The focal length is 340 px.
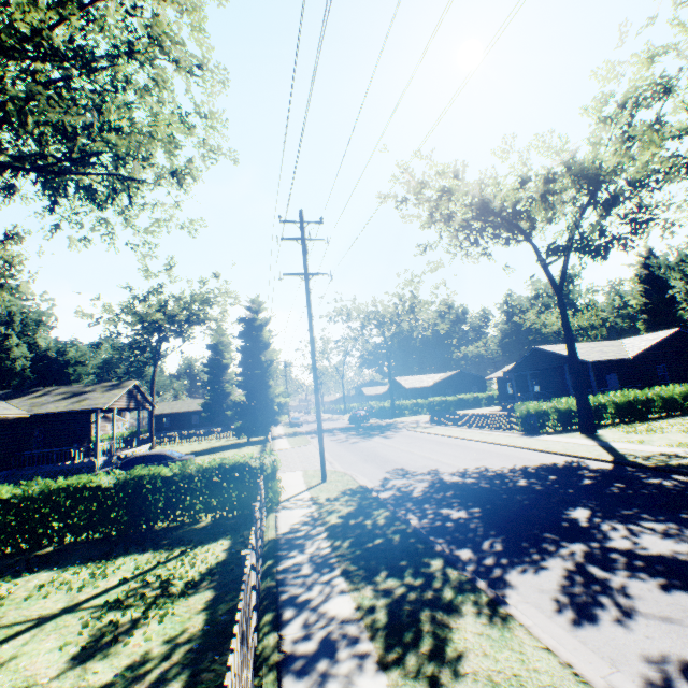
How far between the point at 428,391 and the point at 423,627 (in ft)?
201

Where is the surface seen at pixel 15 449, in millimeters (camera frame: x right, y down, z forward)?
(-21495, 6931, 22516)

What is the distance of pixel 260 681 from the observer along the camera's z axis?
4012mm

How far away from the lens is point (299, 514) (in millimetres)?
10016

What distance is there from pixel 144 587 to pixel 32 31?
15589 mm

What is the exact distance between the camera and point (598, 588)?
5.25 m

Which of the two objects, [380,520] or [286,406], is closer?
[380,520]

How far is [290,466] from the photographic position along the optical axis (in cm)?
1864

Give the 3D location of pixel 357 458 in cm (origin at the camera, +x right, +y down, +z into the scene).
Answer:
(74, 634, 1906)

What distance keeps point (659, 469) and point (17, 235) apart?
85.1 ft

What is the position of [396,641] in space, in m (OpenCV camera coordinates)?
(0.67, 3.81, 4.41)

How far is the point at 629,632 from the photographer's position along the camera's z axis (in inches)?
169

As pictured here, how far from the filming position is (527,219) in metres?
24.2

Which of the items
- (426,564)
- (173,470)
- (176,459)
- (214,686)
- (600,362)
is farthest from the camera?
(600,362)

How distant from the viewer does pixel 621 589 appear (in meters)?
5.16

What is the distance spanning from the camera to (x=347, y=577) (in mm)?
6121

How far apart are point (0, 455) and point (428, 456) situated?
2581cm

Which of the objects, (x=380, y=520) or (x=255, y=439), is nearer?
(x=380, y=520)

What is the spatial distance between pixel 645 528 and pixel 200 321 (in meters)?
45.9

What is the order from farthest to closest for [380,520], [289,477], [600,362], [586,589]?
[600,362] > [289,477] > [380,520] > [586,589]

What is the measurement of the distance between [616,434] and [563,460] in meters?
7.27

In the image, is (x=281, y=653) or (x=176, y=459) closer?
(x=281, y=653)

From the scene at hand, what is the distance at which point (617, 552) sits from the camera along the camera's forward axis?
6250 millimetres
